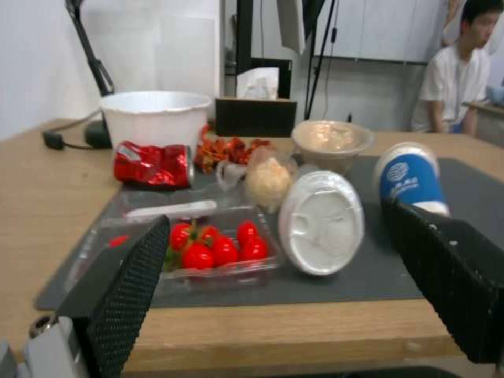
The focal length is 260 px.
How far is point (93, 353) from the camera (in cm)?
6.5
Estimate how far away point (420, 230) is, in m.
0.092
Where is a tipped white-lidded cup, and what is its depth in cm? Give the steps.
Pixel: (321, 221)
Opposite edges: (283, 204), (361, 243)
Span in pixels = √((361 - 283)² + (243 - 204)²) = 87 px
True span ≈ 8.3 cm
Depth = focal length · true span / span in pixels = 260 · 8.3 / 87 = 24.8 cm
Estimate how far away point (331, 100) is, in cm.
291.4
